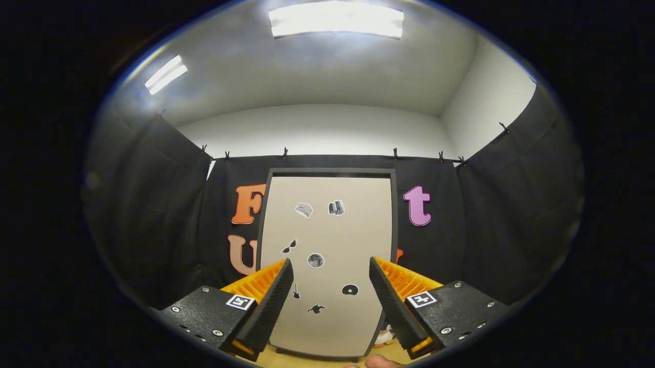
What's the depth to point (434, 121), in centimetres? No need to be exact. Depth: 164 centimeters.
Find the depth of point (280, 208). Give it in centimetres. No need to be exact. Close to 46 centimeters.
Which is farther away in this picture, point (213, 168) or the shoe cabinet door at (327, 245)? Looks like point (213, 168).
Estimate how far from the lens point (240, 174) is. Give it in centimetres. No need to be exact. Point (240, 174) sits about 105 centimeters away.
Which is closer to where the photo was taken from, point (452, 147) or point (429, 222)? Point (429, 222) is nearer the lens.
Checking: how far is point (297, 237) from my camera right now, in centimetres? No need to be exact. 42 centimeters or so.
